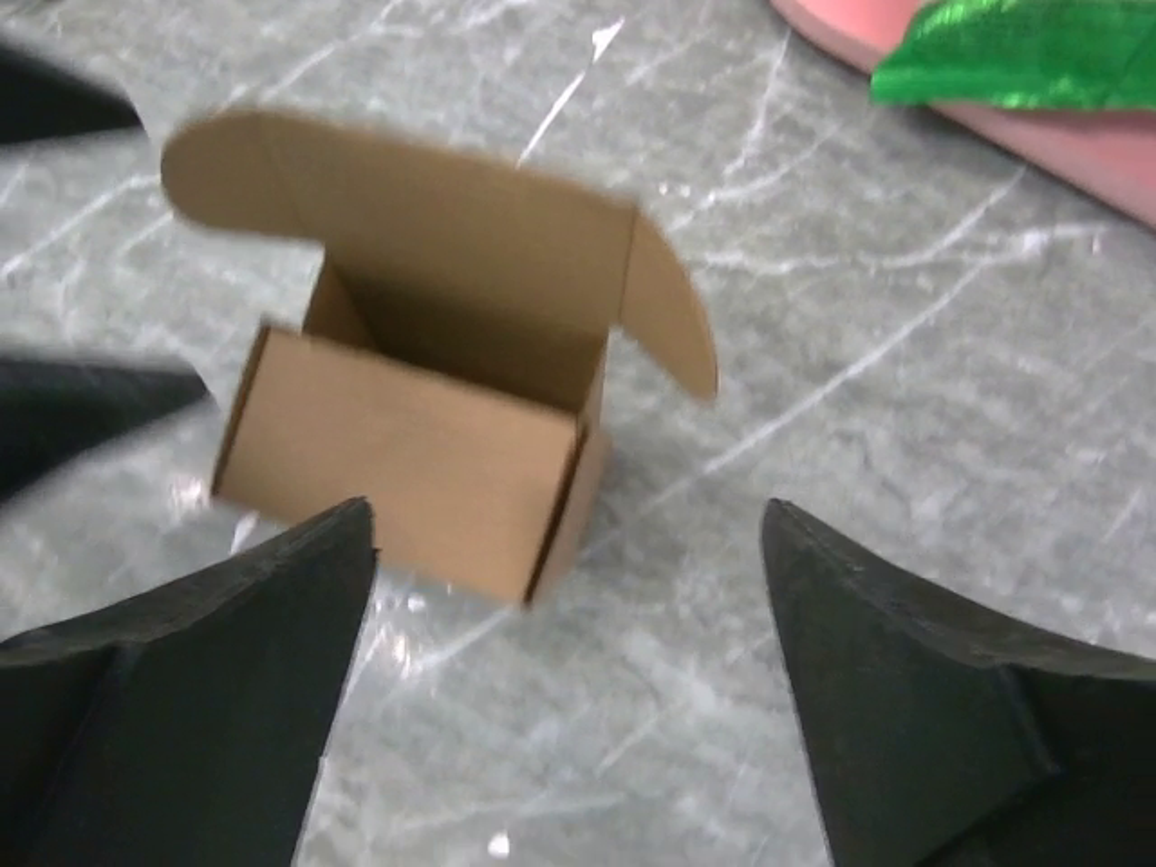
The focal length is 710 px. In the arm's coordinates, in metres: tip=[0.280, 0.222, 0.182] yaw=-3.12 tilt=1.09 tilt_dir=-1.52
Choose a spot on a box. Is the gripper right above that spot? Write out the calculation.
Box: pixel (436, 387)
Spot straight below the gripper: (602, 552)
Gap right in the image ≈ -0.048 m
Gap up in the image ≈ 0.046 m
Image right, in the arm's axes = (cos(yaw), sin(yaw)) = (cos(-3.12), sin(-3.12)) = (-1.000, -0.022)
Image up, in the arm's axes = (-sin(yaw), cos(yaw)) = (0.022, -1.000)
Move = gap right × image right + gap up × image up = -0.048 × (-1.000, -0.022) + 0.046 × (0.022, -1.000) = (0.049, -0.045) m
Target = tip + move = (0.280, 0.222) + (0.049, -0.045) = (0.329, 0.177) m
Distance to move = √(0.049² + (-0.045)²) = 0.067 m
Lined up (within 0.02 m)? 0.067 ≥ 0.02, so no
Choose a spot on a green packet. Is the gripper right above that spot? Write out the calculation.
Green packet: pixel (1077, 55)
Spot straight below the gripper: (602, 552)
Gap right in the image ≈ 0.191 m
Gap up in the image ≈ 0.193 m
Image right, in the arm's axes = (cos(yaw), sin(yaw)) = (cos(-3.12), sin(-3.12)) = (-1.000, -0.022)
Image up, in the arm's axes = (-sin(yaw), cos(yaw)) = (0.022, -1.000)
Move = gap right × image right + gap up × image up = 0.191 × (-1.000, -0.022) + 0.193 × (0.022, -1.000) = (-0.187, -0.197) m
Target = tip + move = (0.280, 0.222) + (-0.187, -0.197) = (0.093, 0.025) m
Distance to move = √((-0.187)² + (-0.197)²) = 0.272 m
Lined up (within 0.02 m)? 0.272 ≥ 0.02, so no
